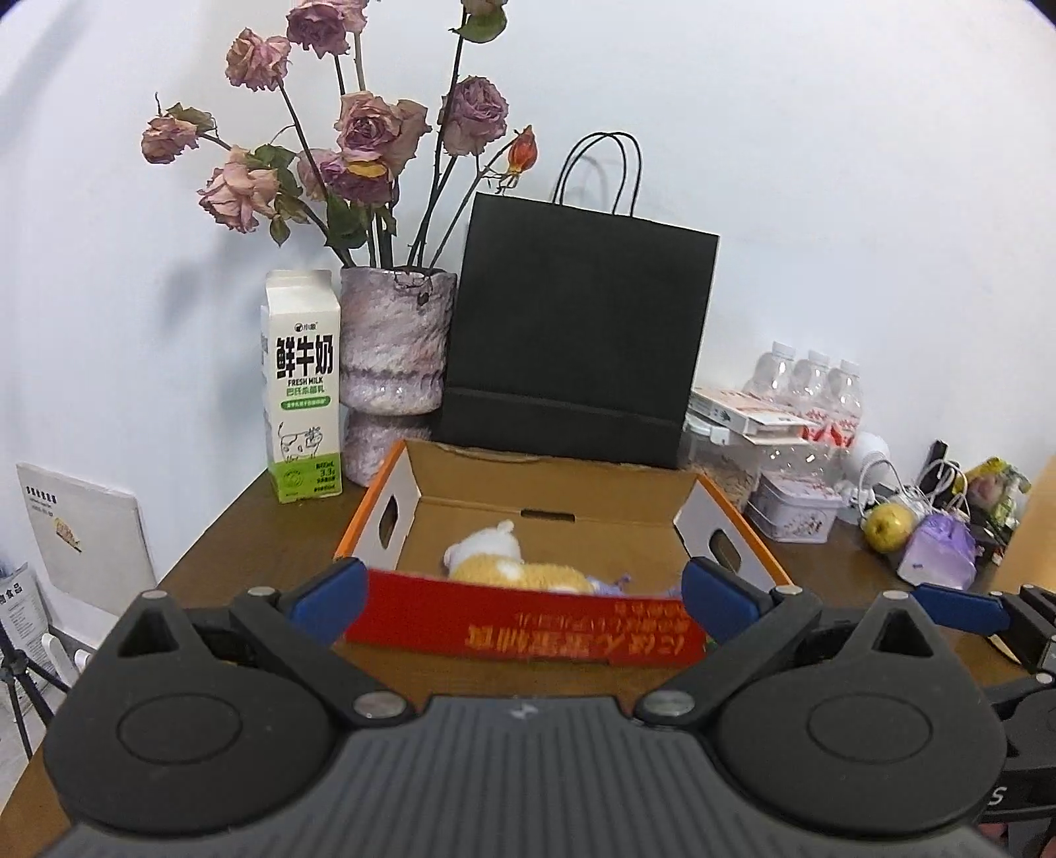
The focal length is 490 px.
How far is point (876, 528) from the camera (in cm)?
51.3
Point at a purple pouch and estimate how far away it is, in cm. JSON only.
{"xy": [936, 554], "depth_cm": 42.2}
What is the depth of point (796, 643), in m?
0.076
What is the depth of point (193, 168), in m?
0.485
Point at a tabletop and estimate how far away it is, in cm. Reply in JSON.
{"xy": [263, 528], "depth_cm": 41.5}
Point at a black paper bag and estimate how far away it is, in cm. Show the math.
Location: (574, 344)
Opposite edges: (453, 315), (697, 357)
Size in the image = sqrt((697 - 453)^2 + (357 - 315)^2) = 248 px
Real size ≈ 24.8 cm
Distance from the camera = focal length * real size / size in the image = 490 * 24.8 / 248 = 49.0 cm
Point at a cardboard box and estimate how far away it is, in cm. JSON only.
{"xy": [521, 637], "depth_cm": 30.5}
